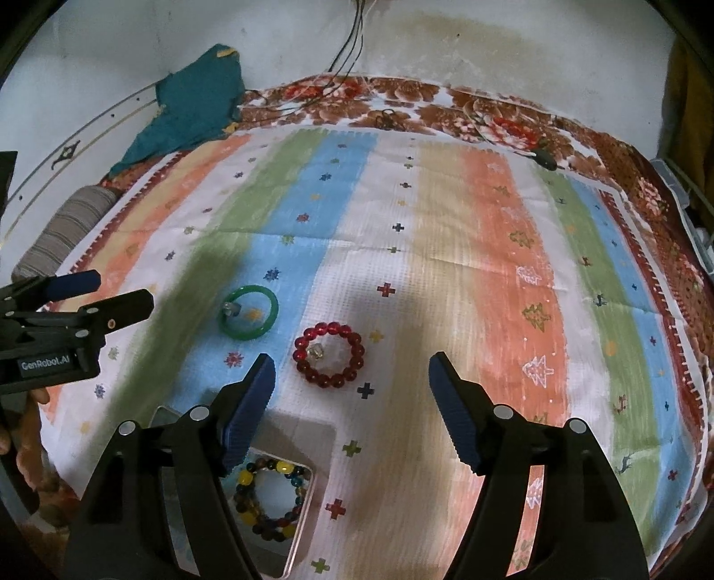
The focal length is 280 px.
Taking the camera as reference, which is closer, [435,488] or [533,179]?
[435,488]

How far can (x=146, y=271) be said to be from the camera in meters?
0.339

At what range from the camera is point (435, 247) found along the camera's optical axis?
13.53 inches

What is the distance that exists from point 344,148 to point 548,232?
16.87 inches

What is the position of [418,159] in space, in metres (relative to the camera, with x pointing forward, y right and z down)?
(0.491, 0.123, -0.261)

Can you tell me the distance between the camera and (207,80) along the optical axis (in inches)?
26.37

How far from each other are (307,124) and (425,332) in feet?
2.099

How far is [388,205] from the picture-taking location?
0.401m

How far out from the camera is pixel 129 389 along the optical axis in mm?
227

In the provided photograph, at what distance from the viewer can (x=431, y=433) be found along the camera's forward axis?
0.215 m

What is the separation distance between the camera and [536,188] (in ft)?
1.473

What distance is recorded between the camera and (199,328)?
0.283 m

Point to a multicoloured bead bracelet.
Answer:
(268, 500)

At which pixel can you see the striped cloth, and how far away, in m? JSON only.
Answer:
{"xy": [469, 268], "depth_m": 0.321}

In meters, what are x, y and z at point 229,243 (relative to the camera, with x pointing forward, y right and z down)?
(0.366, -0.185, -0.070)

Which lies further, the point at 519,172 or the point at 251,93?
the point at 251,93

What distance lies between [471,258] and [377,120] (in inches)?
20.09

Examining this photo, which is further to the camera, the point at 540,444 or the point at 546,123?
the point at 546,123

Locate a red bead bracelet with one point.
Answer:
(328, 360)

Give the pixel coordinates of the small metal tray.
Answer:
[273,552]

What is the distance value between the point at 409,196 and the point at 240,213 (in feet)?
0.902
